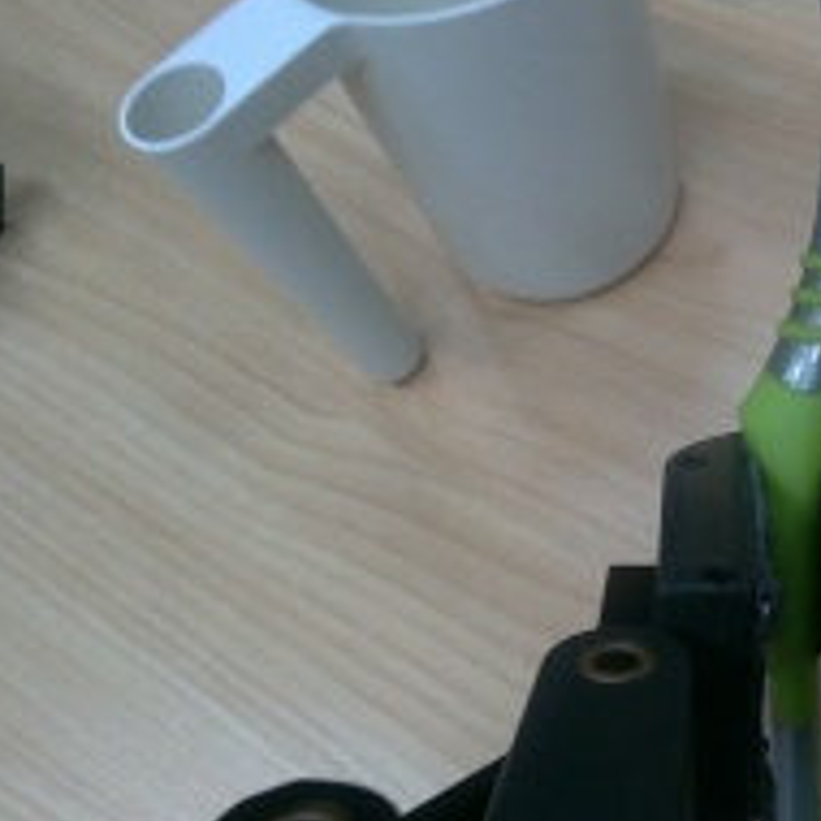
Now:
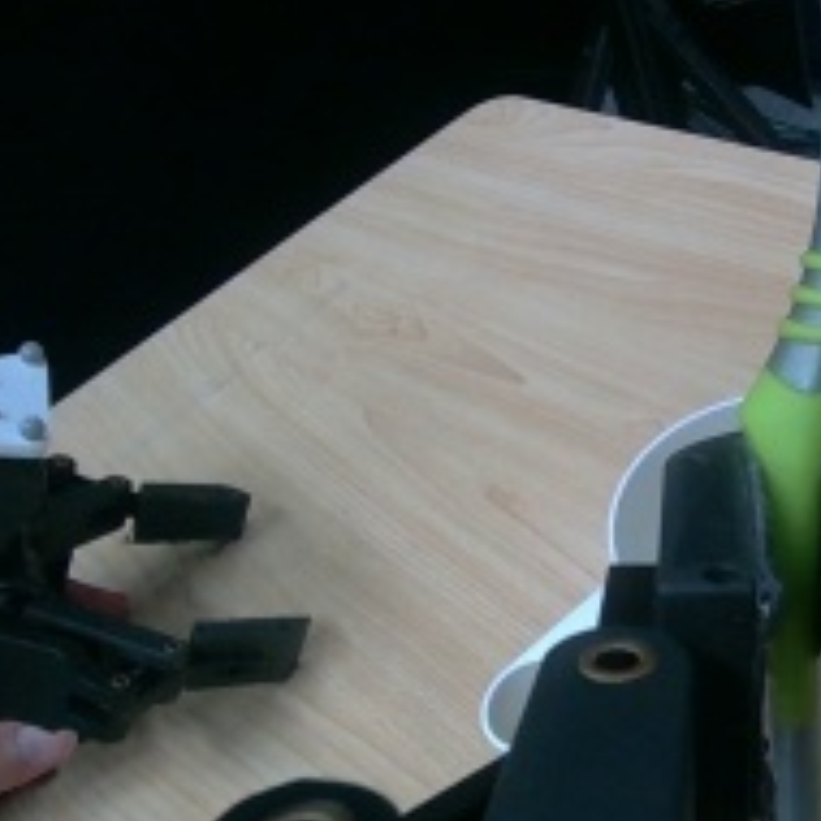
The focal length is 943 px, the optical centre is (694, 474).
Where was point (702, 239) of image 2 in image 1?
out of view
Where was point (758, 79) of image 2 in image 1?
out of view
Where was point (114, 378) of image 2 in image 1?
out of view
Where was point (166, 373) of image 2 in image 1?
out of view
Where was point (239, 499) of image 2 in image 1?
out of view
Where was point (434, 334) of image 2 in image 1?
out of view
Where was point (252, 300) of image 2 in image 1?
out of view
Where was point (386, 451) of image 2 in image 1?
[87, 0]
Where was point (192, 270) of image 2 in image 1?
out of view
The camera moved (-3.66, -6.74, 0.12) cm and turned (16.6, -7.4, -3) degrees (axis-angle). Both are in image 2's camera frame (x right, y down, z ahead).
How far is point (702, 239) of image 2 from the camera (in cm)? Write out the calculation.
Match in image 1: out of view, so can't triangulate
Estimated depth ≈ 46.7 cm
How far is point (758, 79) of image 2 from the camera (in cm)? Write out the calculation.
Match in image 1: out of view, so can't triangulate
Estimated depth ≈ 167.8 cm
